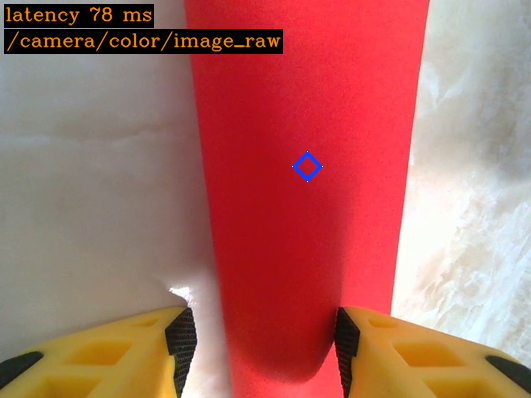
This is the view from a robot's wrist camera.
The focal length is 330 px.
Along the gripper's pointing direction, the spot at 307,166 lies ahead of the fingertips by 0.019 m.
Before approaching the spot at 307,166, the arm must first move 0.013 m to the right and 0.040 m up.
